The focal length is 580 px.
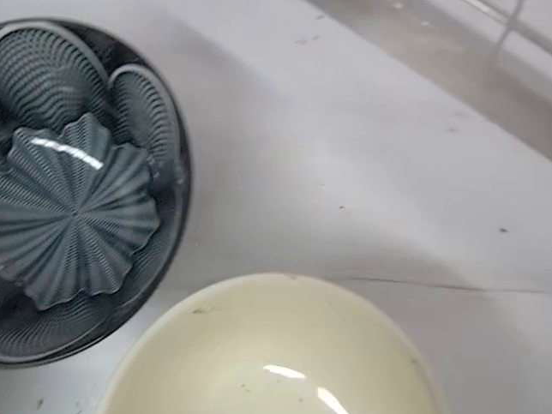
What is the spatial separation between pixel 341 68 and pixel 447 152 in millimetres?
61

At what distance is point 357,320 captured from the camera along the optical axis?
185 mm

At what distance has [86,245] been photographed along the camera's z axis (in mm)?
240

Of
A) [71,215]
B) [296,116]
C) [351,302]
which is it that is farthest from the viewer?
[296,116]

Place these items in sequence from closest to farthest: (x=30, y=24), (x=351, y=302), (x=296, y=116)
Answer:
(x=351, y=302) < (x=30, y=24) < (x=296, y=116)

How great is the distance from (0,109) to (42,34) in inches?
1.47

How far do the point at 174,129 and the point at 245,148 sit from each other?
0.059 meters

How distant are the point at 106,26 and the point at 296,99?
0.096 metres

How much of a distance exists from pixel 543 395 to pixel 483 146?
10.4cm

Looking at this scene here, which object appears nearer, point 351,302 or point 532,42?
point 351,302

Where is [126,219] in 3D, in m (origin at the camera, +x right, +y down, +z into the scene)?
(-0.061, 0.005, 0.240)

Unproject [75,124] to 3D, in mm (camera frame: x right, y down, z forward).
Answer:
(-82, -31, 245)

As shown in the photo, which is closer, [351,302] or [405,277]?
[351,302]

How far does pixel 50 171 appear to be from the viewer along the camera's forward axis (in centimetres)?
24.7

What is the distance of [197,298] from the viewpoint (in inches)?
7.25

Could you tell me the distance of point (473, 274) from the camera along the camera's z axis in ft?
0.798

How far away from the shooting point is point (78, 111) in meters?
0.242

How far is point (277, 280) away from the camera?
0.600ft

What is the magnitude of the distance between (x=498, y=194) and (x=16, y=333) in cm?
20.2

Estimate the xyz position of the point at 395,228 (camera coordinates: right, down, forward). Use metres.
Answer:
(0.053, 0.009, 0.250)

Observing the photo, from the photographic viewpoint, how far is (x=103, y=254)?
238mm

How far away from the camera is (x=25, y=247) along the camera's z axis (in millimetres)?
239

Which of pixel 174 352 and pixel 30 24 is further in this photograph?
pixel 30 24
